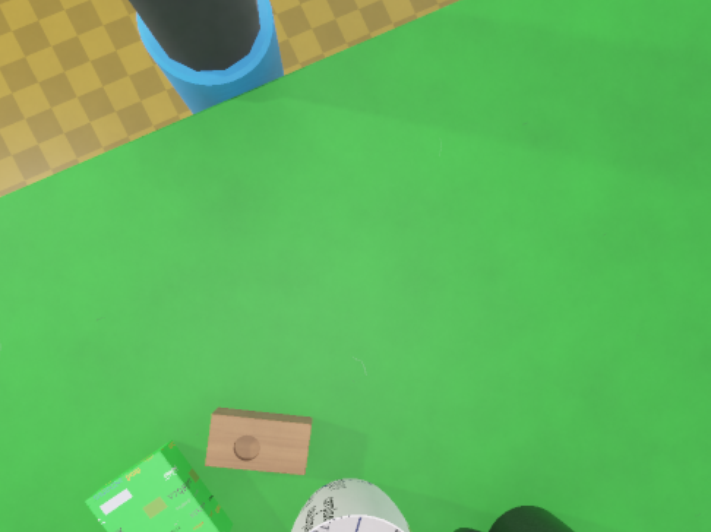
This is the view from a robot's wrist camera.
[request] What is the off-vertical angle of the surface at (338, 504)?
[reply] around 2 deg
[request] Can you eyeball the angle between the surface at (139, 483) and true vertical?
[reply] around 90 deg
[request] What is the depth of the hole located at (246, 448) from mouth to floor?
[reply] around 0.6 centimeters
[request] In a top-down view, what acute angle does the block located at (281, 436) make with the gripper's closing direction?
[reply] around 7 deg
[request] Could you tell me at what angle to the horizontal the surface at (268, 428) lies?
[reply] around 1 deg
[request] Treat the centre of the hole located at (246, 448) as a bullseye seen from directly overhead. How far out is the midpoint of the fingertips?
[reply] around 8.0 centimeters
